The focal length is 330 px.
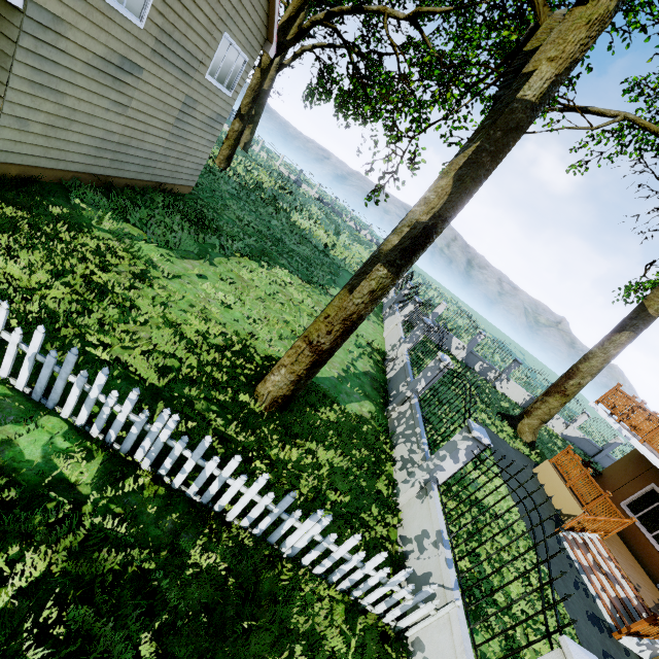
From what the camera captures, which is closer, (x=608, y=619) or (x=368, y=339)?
(x=608, y=619)

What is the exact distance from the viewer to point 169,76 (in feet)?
30.4

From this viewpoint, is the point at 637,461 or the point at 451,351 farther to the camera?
the point at 451,351

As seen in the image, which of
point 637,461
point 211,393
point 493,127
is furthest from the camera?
point 637,461

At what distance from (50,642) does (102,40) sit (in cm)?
1015

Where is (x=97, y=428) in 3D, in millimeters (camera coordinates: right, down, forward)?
(-2882, 1233, 4090)

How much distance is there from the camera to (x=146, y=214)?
9734 millimetres

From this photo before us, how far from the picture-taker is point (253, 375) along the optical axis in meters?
7.06

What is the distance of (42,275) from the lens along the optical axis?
18.2ft

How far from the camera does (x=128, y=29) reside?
24.3ft

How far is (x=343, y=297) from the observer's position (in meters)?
5.65

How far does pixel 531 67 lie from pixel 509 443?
15011 mm

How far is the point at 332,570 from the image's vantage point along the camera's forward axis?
4.73 meters

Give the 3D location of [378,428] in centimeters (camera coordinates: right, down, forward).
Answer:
(131, 267, 885)

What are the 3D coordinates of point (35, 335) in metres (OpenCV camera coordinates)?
(-3.33, 0.06, 3.73)

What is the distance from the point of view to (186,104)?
416 inches

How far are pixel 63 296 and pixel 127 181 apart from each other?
6713mm

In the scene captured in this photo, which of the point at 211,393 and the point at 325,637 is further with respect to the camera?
the point at 211,393

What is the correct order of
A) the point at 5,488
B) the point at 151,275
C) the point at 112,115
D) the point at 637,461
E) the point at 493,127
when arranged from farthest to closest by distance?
the point at 637,461
the point at 112,115
the point at 151,275
the point at 493,127
the point at 5,488

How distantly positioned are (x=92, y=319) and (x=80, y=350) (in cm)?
83

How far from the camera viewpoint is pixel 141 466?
166 inches

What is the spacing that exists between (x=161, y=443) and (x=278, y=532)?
190 centimetres

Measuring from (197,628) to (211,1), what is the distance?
43.5ft
